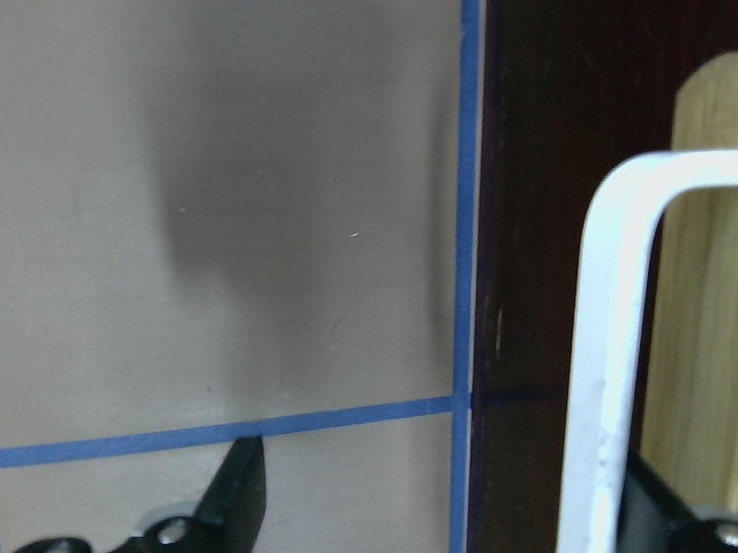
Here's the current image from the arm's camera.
Operator: Checking: how far is the drawer at (531, 230) from my camera right now?
Robot: 24.3 centimetres.
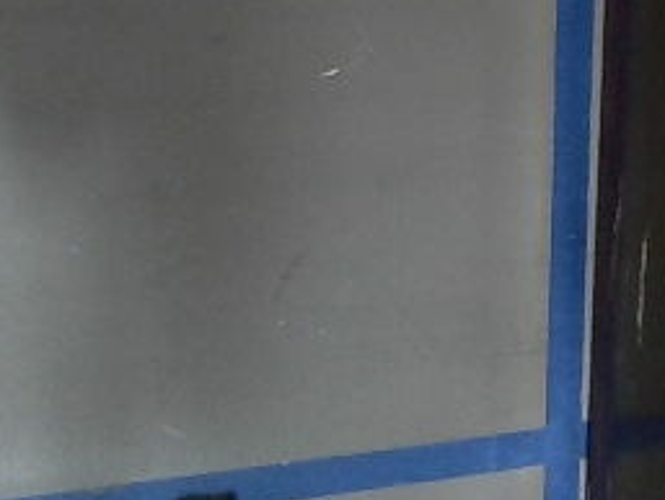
Operator: Checking: how far is the brown paper at (115, 29) from my camera right now?
Robot: 26.1 centimetres.
